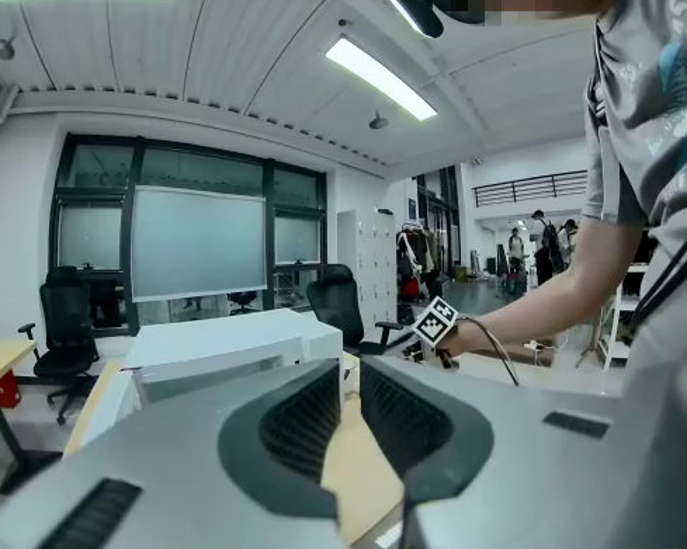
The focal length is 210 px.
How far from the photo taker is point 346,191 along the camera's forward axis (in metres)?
3.245

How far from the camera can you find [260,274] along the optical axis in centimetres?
280.6

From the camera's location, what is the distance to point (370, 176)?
11.624 feet

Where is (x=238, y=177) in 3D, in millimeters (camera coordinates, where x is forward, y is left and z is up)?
(2563, 1461, 1304)

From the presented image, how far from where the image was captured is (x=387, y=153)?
319.0 cm

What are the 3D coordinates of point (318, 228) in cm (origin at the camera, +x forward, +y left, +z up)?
(336.1, 41.4, 75.0)

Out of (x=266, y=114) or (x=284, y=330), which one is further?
(x=266, y=114)

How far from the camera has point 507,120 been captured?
1900 millimetres

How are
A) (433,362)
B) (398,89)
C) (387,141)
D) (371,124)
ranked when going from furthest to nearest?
(387,141)
(371,124)
(398,89)
(433,362)

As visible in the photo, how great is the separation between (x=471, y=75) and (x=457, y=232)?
479.0cm

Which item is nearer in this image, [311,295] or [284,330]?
[284,330]

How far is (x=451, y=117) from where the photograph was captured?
6.764ft

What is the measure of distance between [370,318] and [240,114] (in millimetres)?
3257

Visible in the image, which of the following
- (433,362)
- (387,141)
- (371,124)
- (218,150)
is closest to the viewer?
(433,362)

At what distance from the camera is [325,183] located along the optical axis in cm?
330.8

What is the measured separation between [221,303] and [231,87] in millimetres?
2509

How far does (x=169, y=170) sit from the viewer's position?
1.985m

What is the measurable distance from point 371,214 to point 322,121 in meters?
1.453

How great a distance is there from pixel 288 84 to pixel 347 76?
59.9 cm

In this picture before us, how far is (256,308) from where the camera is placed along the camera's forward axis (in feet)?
9.474

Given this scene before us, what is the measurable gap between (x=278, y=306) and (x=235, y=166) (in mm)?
2080

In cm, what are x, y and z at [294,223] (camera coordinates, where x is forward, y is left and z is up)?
(308.3, 74.5, 75.5)
